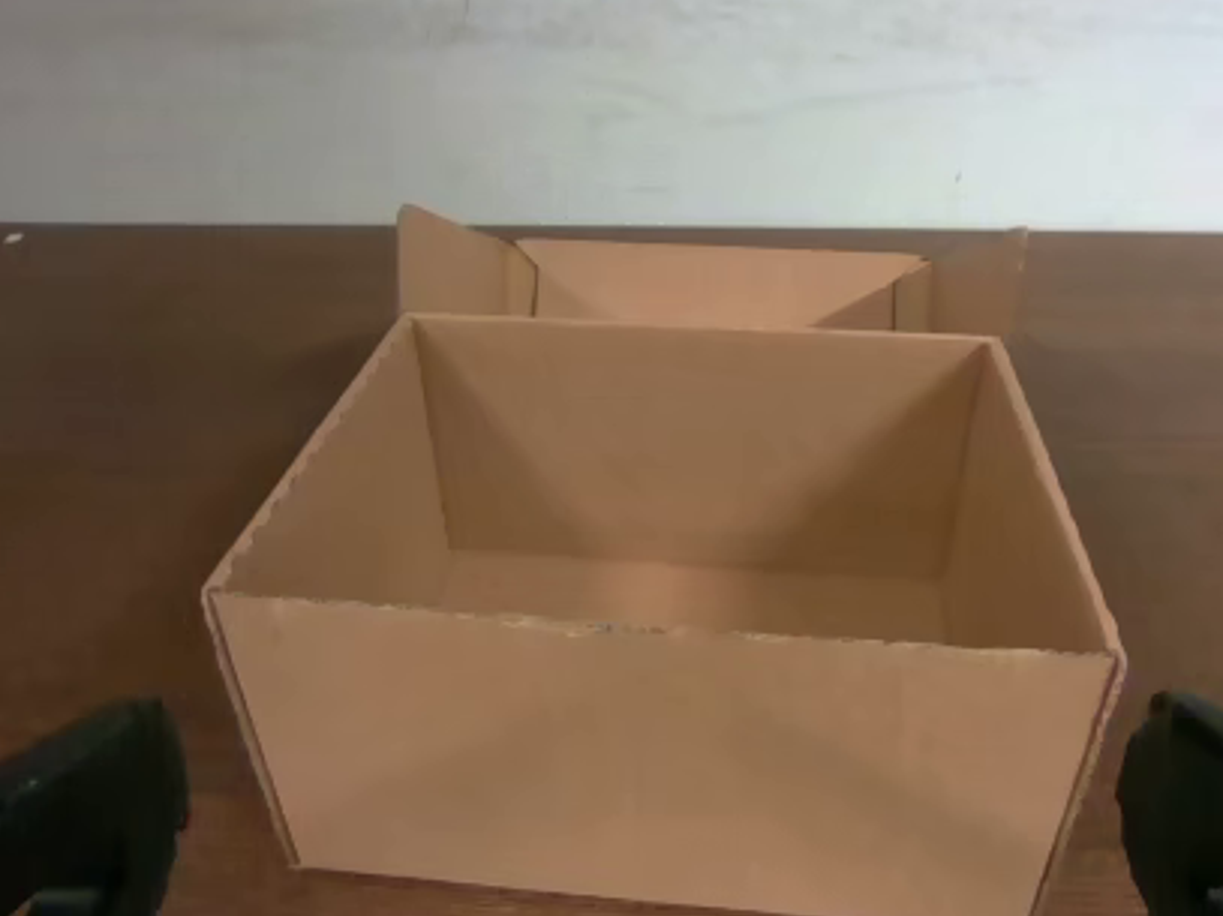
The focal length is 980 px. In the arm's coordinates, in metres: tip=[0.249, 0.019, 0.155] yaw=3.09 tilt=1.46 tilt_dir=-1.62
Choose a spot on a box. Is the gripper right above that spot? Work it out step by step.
Box: at (698, 698)
Where the gripper would land: below the picture
Error right in the picture ≈ 0.007 m
Error up in the picture ≈ 0.080 m
Picture right, in the arm's axes = (cos(yaw), sin(yaw)) = (cos(3.09), sin(3.09)) = (-0.999, 0.052)
Picture up, in the arm's axes = (-sin(yaw), cos(yaw)) = (-0.052, -0.999)
Move = error right * picture right + error up * picture up = 0.007 * (-0.999, 0.052) + 0.080 * (-0.052, -0.999) = (-0.011, -0.080) m
New position = tip + move = (0.249, 0.019) + (-0.011, -0.080) = (0.238, -0.061) m
Distance to move = sqrt((-0.011)^2 + (-0.080)^2) = 0.081 m
Lined up (within 0.02 m)? 0.081 >= 0.02, so no
